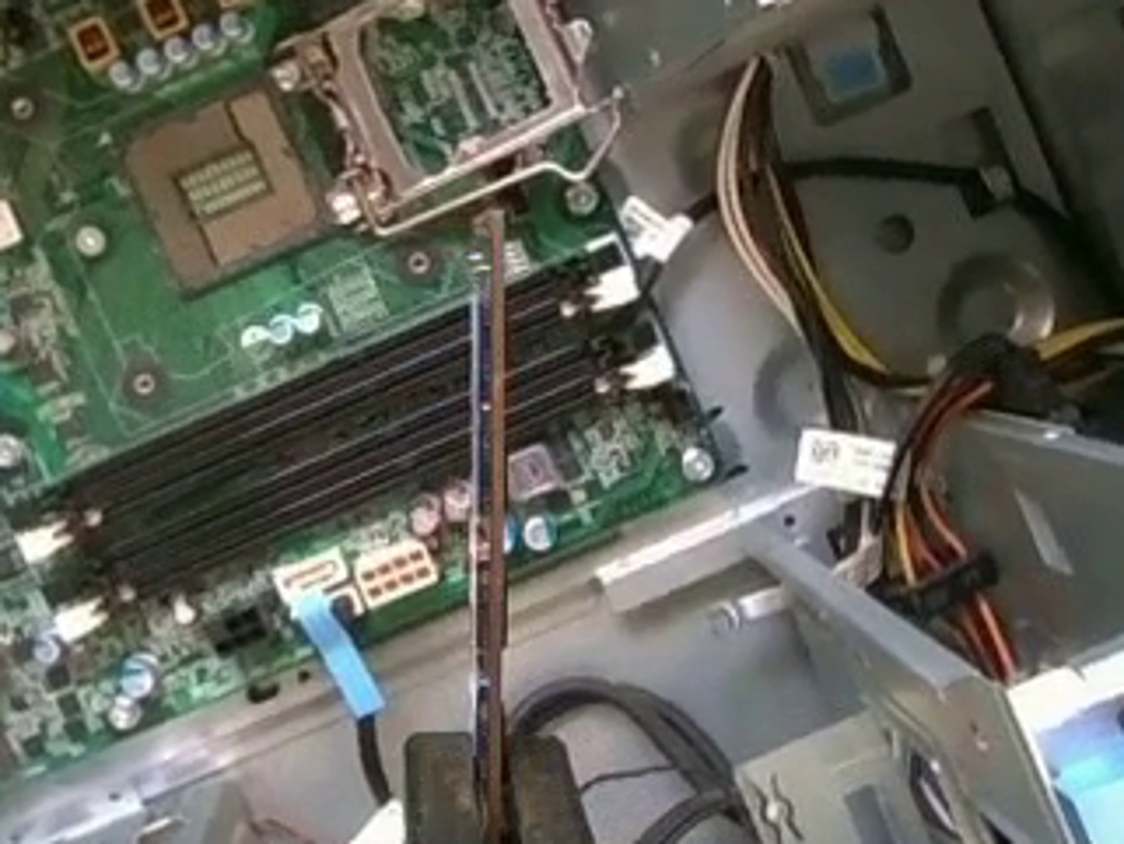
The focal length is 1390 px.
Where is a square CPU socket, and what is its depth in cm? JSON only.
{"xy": [222, 180], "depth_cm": 34.5}
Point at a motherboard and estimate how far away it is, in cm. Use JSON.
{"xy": [19, 159], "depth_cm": 34.6}
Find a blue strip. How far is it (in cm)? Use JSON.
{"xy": [313, 614], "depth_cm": 32.9}
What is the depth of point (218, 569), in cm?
34.8
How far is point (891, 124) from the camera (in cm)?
35.2
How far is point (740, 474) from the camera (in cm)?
35.7
